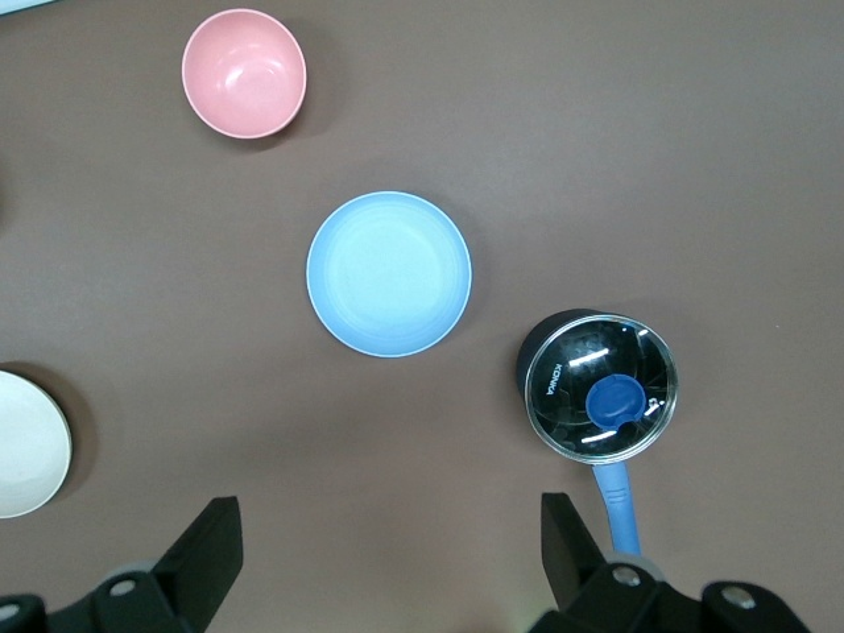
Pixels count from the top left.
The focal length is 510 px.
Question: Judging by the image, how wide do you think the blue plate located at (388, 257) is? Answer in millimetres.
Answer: approx. 198 mm

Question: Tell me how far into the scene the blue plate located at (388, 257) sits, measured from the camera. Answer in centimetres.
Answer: approx. 63.0 cm

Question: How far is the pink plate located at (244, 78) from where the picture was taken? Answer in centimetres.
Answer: approx. 59.1 cm

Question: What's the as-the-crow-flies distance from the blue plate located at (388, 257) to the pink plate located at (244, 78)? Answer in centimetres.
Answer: approx. 26.6 cm

